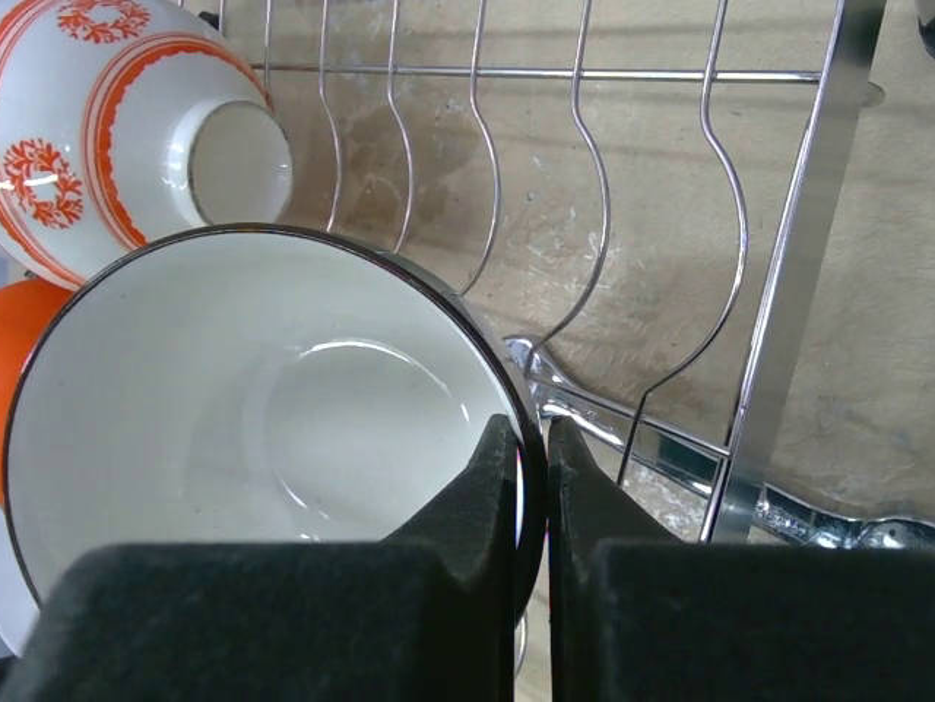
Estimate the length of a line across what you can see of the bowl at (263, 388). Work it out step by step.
Actual span ≈ 10.7 cm
Edges: (12, 406), (534, 422)
Span in the image = √((534 − 12)² + (422 − 406)²) = 522 px
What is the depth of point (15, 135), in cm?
19.8
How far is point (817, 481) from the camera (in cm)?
18.3
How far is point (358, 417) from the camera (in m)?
0.156
